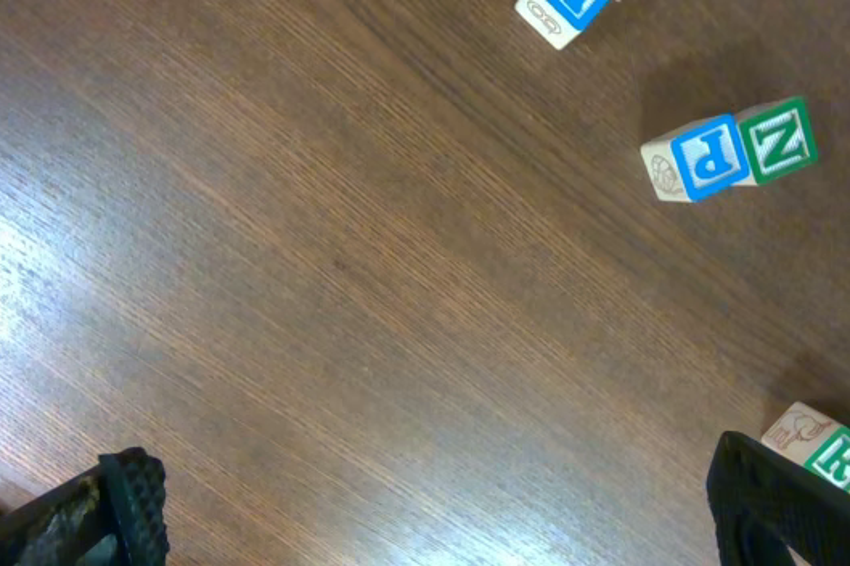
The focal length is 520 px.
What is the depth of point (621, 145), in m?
0.257
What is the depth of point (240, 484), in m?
0.285
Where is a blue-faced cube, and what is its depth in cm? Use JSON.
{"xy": [696, 161], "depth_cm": 22.9}
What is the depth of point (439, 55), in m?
0.247
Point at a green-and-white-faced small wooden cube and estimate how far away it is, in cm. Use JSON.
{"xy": [775, 126], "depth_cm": 22.5}
